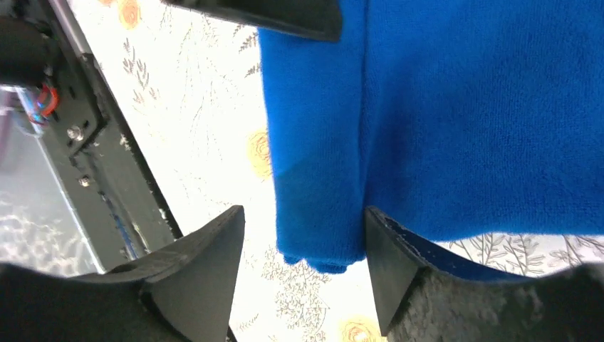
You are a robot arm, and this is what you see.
- How far away does pixel (291, 78) sit from the point where this was shot? (in cm) Roughly is fine.
- Looks like 16 centimetres.
- How far away does pixel (242, 136) sit from the point where this was shot? (in cm) Roughly is fine.
- Looks like 23 centimetres.
- How far away does pixel (437, 199) sit from the point where this was shot? (in cm) Roughly is fine.
- Looks like 16 centimetres.
